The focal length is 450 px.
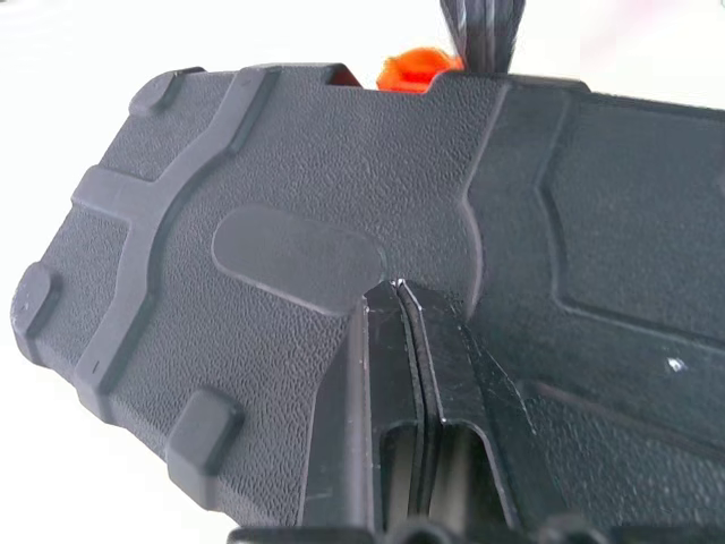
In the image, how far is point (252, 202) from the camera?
0.457 feet

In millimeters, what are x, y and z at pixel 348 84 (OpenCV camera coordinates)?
(-5, -64, 153)

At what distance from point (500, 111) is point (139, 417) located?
132 millimetres

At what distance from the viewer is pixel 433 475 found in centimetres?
6.3

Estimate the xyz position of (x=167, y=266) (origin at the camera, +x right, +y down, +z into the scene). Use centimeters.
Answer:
(-6.4, -0.2, 14.7)

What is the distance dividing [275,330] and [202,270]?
33mm

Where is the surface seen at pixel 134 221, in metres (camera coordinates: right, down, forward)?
(-0.083, -0.019, 0.162)

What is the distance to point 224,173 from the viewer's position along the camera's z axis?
0.15 m

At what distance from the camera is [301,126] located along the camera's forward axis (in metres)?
0.15

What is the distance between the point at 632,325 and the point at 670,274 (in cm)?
1.4

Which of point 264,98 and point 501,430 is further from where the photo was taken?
point 264,98

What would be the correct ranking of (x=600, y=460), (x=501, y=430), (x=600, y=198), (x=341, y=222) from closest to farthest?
1. (x=501, y=430)
2. (x=600, y=460)
3. (x=600, y=198)
4. (x=341, y=222)

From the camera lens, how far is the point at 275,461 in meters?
0.11

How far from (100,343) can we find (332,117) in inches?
4.15

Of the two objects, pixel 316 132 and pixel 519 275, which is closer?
pixel 519 275

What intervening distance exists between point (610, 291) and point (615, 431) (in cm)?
2.8

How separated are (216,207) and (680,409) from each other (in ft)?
0.43

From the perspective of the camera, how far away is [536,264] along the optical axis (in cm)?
10.1

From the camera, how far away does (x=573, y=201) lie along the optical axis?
10.6cm

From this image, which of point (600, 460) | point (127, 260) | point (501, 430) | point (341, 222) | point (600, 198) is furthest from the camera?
point (127, 260)

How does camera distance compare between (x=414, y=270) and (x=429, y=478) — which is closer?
(x=429, y=478)

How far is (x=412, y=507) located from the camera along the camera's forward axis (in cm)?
6.4

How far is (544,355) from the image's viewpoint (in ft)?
0.30
